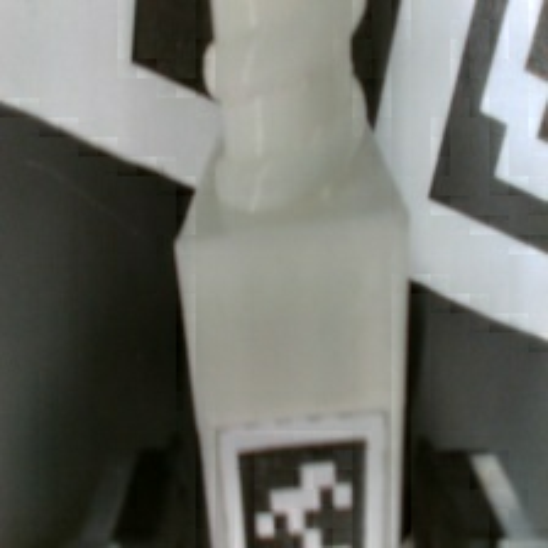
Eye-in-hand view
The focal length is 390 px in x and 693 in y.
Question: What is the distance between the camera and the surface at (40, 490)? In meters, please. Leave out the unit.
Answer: 0.104

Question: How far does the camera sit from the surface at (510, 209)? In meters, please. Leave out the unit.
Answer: 0.083

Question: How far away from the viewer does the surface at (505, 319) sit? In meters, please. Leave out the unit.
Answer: 0.090

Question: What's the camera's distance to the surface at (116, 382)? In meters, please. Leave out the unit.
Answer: 0.096

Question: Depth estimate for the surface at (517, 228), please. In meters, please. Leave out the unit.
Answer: 0.084

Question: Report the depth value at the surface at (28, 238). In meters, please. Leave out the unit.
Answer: 0.087

